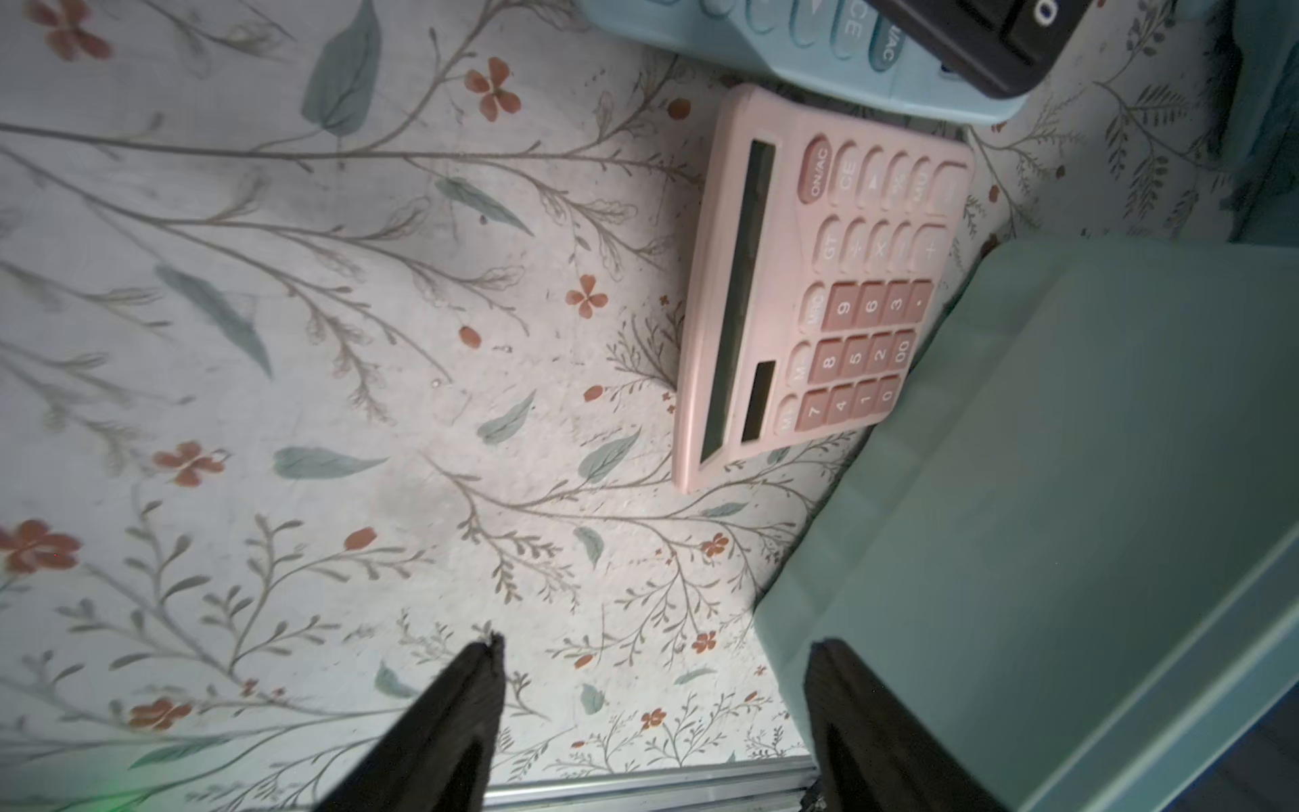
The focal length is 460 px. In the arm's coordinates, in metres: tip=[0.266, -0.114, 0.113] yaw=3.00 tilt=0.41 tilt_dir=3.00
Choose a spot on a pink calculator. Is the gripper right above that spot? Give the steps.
Pink calculator: pixel (832, 210)
Where the gripper would land: (545, 428)
Offset right in the picture ≈ 0.101 m
Offset up in the picture ≈ 0.073 m
Picture right, in the arm's axes = (cos(yaw), sin(yaw)) = (cos(3.00), sin(3.00)) = (-0.990, 0.141)
Picture up, in the arm's axes = (-sin(yaw), cos(yaw)) = (-0.141, -0.990)
Move = offset right * picture right + offset up * picture up = 0.101 * (-0.990, 0.141) + 0.073 * (-0.141, -0.990) = (-0.110, -0.058) m
Goal = tip + move = (0.266, -0.114) + (-0.110, -0.058) = (0.156, -0.172) m
Distance to move = sqrt((-0.110)^2 + (-0.058)^2) = 0.124 m
Lined up (within 0.02 m)? 0.124 >= 0.02, so no
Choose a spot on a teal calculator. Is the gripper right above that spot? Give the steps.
Teal calculator: pixel (823, 43)
Where the gripper would land: (545, 428)
Offset right in the picture ≈ 0.089 m
Offset up in the picture ≈ 0.116 m
Picture right, in the arm's axes = (cos(yaw), sin(yaw)) = (cos(3.00), sin(3.00)) = (-0.990, 0.141)
Picture up, in the arm's axes = (-sin(yaw), cos(yaw)) = (-0.141, -0.990)
Move = offset right * picture right + offset up * picture up = 0.089 * (-0.990, 0.141) + 0.116 * (-0.141, -0.990) = (-0.104, -0.102) m
Goal = tip + move = (0.266, -0.114) + (-0.104, -0.102) = (0.162, -0.216) m
Distance to move = sqrt((-0.104)^2 + (-0.102)^2) = 0.146 m
Lined up (within 0.02 m)? 0.146 >= 0.02, so no
